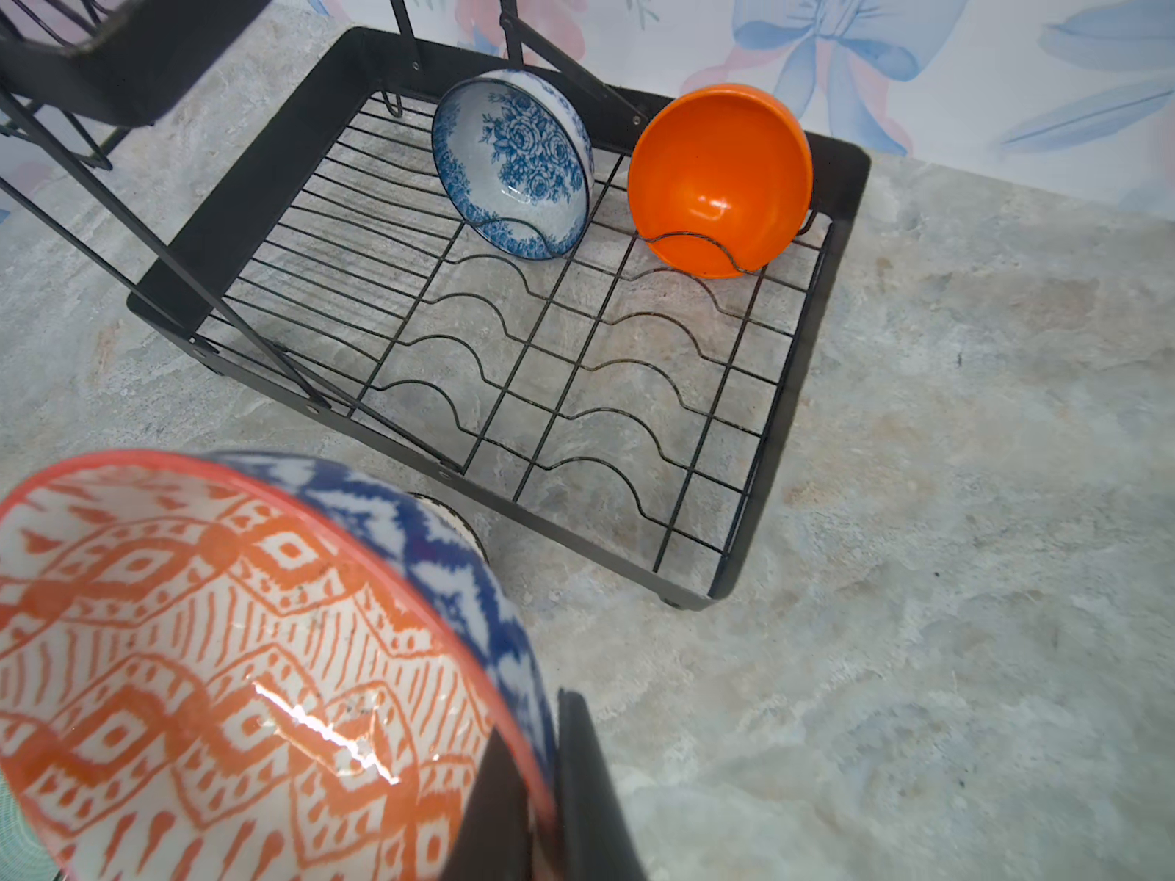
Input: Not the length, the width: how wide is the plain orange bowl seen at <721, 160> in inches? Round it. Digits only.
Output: 4
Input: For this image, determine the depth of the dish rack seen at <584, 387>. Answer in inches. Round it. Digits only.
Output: 13
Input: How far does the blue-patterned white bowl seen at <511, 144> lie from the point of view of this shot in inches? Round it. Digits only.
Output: 14
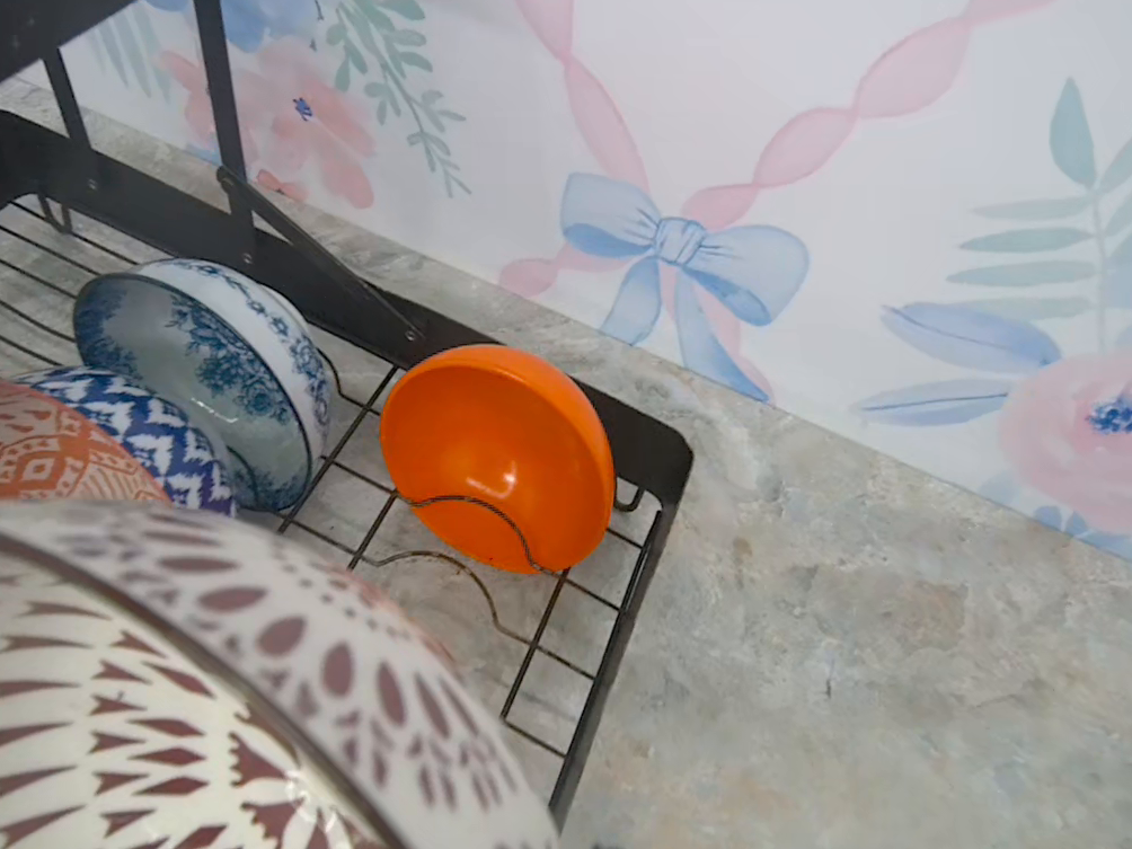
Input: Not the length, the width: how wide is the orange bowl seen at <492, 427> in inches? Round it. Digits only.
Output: 4
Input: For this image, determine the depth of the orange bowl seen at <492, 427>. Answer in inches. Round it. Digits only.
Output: 14
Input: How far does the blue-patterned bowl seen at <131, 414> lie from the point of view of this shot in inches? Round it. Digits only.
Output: 11
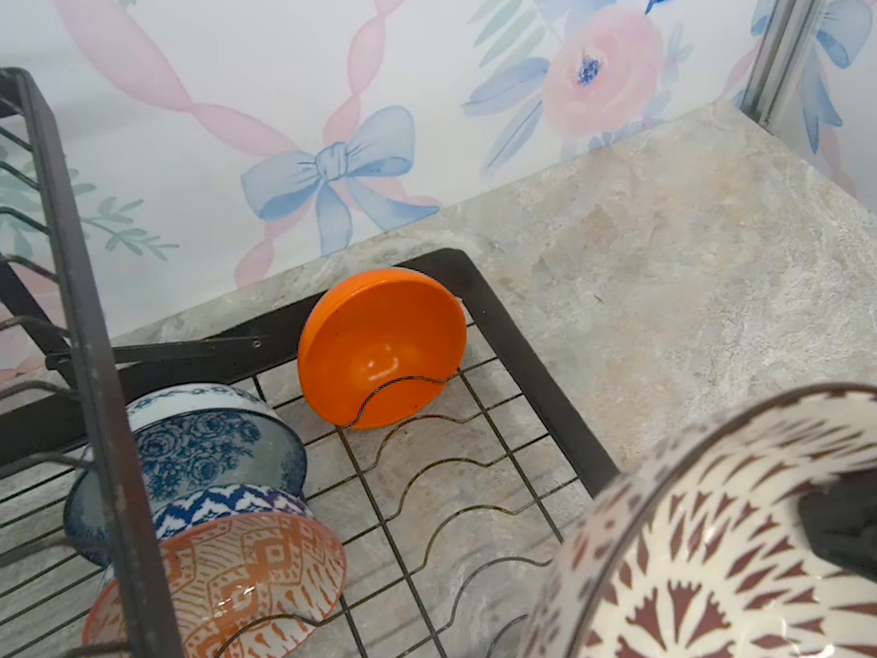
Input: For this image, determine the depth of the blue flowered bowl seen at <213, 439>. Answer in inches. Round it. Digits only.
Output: 15
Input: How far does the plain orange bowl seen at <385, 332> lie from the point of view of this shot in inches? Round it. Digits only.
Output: 16
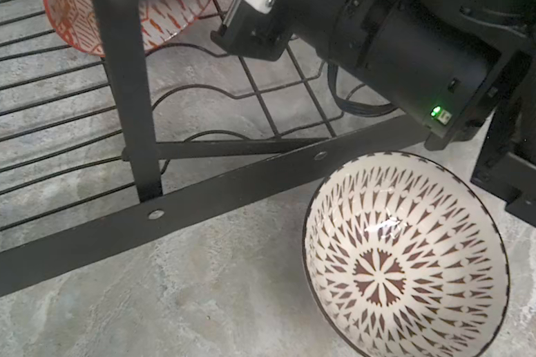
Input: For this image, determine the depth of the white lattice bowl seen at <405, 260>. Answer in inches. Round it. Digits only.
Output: 12
